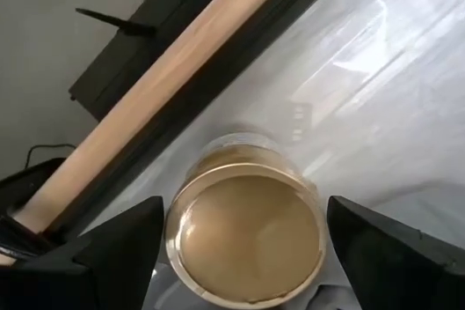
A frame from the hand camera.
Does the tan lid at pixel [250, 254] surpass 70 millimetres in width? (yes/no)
no

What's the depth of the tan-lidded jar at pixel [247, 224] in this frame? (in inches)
4.0

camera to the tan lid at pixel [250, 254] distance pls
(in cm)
10.2

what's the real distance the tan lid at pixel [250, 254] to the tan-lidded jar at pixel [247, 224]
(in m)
0.012

